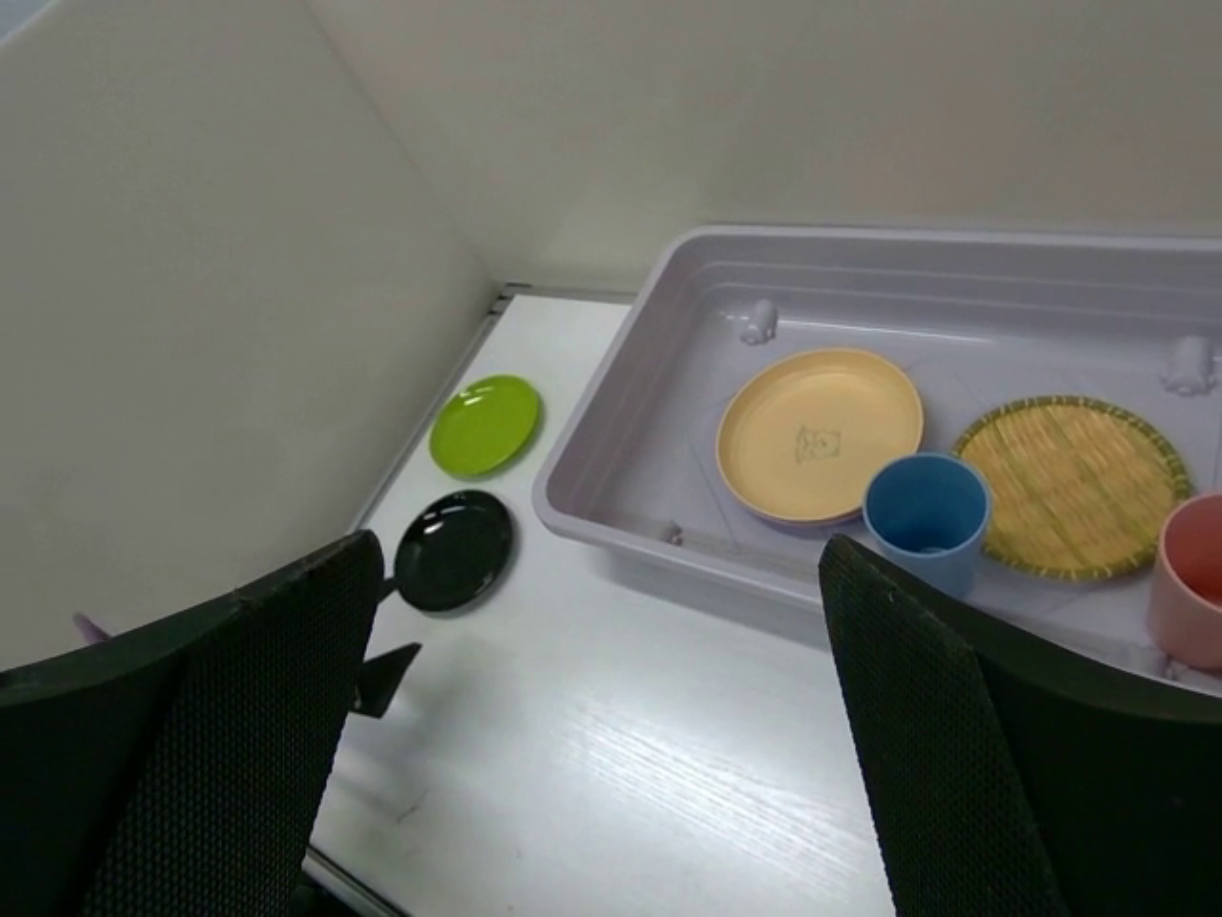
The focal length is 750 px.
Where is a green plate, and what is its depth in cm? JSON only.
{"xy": [485, 425], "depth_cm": 94.2}
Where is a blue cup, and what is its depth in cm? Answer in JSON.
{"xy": [927, 501], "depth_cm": 59.0}
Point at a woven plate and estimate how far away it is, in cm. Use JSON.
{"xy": [1083, 478], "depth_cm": 63.0}
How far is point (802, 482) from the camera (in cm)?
72.1
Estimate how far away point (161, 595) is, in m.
0.795
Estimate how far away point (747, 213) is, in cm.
80.4
